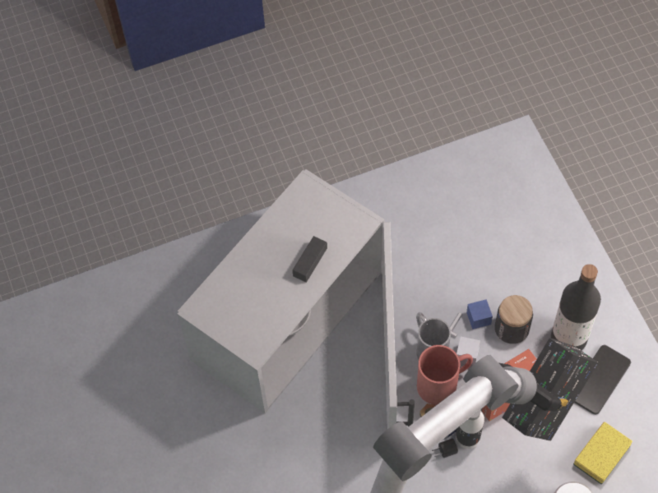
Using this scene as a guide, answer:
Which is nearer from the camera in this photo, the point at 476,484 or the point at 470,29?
the point at 476,484

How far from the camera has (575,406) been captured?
2.781 metres

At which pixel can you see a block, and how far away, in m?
(309,259), 2.670 m

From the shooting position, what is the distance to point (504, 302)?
109.81 inches

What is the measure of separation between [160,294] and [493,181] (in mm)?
767

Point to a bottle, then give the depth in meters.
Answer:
(470,431), 2.659 meters

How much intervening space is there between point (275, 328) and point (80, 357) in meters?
0.477

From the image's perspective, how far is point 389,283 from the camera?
2.673m

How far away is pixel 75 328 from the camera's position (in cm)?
289.1

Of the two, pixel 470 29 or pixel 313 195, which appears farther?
pixel 470 29

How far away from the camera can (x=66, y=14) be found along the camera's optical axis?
4.073 meters

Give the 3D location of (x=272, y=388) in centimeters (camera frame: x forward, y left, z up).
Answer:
(280.5, 11.5, -28.9)

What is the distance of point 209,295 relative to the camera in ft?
8.760

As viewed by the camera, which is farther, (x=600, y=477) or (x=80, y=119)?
(x=80, y=119)

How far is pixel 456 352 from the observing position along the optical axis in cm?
279.9

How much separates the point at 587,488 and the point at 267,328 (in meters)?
0.692

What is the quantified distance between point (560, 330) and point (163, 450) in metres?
0.832

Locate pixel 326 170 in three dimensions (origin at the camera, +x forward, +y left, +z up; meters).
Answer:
(3.795, 0.006, 0.209)

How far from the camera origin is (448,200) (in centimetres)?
301.4
